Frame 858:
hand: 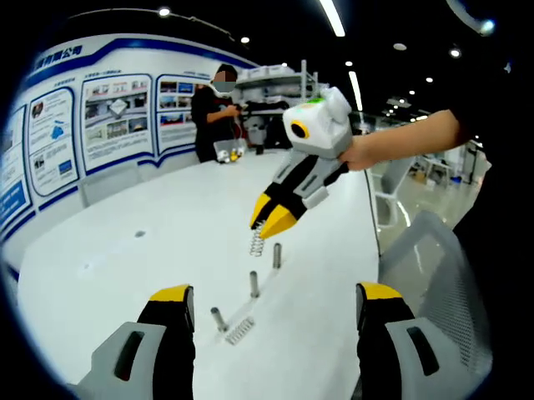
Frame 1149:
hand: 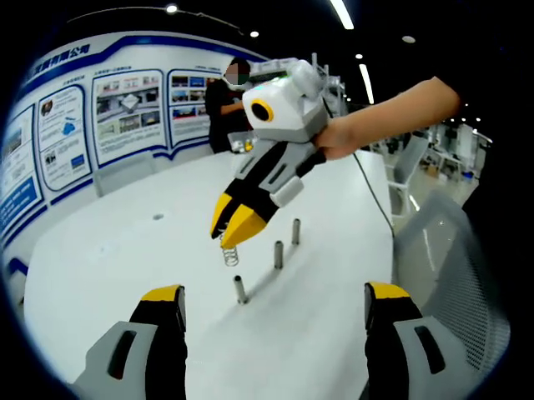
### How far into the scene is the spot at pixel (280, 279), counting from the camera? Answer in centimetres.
The camera is separated from the spot at pixel (280, 279) by 28.1cm.

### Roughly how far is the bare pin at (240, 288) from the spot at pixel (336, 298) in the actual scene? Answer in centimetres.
The distance of the bare pin at (240, 288) from the spot at pixel (336, 298) is about 15.0cm.

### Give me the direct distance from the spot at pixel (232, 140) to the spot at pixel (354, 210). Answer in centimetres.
The Euclidean distance from the spot at pixel (232, 140) to the spot at pixel (354, 210) measures 126.0cm.

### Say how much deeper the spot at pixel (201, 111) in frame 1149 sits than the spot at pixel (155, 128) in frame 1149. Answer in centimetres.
The front-to-back separation from the spot at pixel (155, 128) in frame 1149 back to the spot at pixel (201, 111) in frame 1149 is 49.0cm.

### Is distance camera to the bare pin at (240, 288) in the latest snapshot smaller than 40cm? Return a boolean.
true

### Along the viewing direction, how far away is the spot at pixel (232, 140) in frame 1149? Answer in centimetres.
The spot at pixel (232, 140) in frame 1149 lies at roughly 144.1cm from the camera.

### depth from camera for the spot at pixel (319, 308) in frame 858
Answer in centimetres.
From the lens, the spot at pixel (319, 308) in frame 858 is about 25.3cm away.

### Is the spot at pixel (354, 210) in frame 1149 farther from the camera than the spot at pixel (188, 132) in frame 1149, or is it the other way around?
Between the spot at pixel (188, 132) in frame 1149 and the spot at pixel (354, 210) in frame 1149, the one that lies farther from the camera is the spot at pixel (188, 132) in frame 1149.

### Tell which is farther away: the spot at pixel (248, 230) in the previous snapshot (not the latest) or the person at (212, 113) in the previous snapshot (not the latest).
Ranking the spot at pixel (248, 230) in the previous snapshot (not the latest) and the person at (212, 113) in the previous snapshot (not the latest) by depth, the farther comes out as the person at (212, 113) in the previous snapshot (not the latest).

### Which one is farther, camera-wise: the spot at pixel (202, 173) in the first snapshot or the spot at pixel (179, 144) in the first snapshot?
Comparing the spot at pixel (202, 173) in the first snapshot with the spot at pixel (179, 144) in the first snapshot, the object at greater depth is the spot at pixel (179, 144) in the first snapshot.

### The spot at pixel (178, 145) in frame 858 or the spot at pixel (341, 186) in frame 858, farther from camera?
Between the spot at pixel (341, 186) in frame 858 and the spot at pixel (178, 145) in frame 858, the one that lies farther from the camera is the spot at pixel (178, 145) in frame 858.

